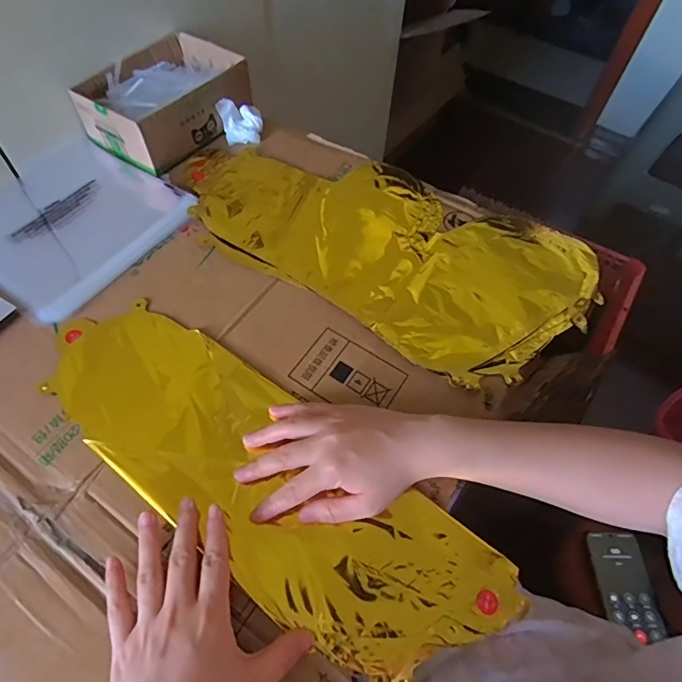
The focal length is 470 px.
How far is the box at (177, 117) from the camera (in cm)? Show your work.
Edge pixels: (91, 141), (244, 57)
Physical size ≈ 22.6 cm
Size in pixels = √((244 − 91)² + (141 − 57)²) = 175 px
Depth = focal length × physical size ÷ size in pixels = 470 × 22.6 ÷ 175 = 60.7 cm
